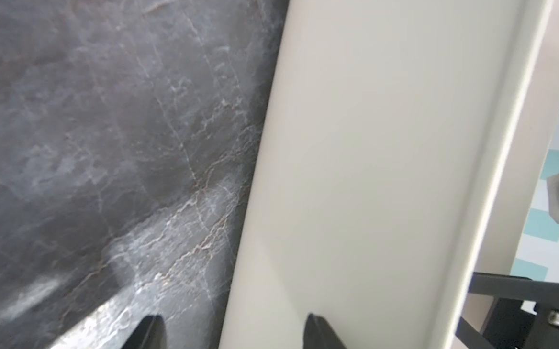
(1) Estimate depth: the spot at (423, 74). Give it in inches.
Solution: About 3.3 inches.
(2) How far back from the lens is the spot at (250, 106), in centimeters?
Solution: About 13.1 centimeters from the camera.
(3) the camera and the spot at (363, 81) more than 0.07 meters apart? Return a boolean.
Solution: True
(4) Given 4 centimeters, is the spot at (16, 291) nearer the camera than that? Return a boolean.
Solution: False
